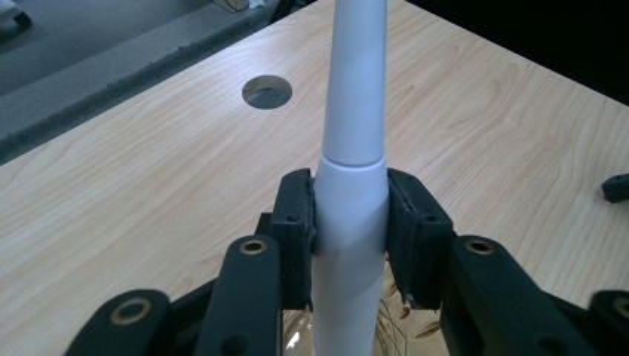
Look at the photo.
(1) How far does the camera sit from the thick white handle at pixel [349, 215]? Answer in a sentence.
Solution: The depth of the thick white handle at pixel [349, 215] is 8.9 centimeters.
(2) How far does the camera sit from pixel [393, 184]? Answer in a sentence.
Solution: The depth of pixel [393, 184] is 9.5 centimeters.
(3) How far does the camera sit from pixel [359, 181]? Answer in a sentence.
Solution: The depth of pixel [359, 181] is 8.6 centimeters.
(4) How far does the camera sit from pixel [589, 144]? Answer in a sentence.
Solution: The depth of pixel [589, 144] is 29.7 centimeters.
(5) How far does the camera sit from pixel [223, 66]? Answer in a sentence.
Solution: The depth of pixel [223, 66] is 33.7 centimeters.
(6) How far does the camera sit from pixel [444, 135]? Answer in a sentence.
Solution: The depth of pixel [444, 135] is 29.6 centimeters.
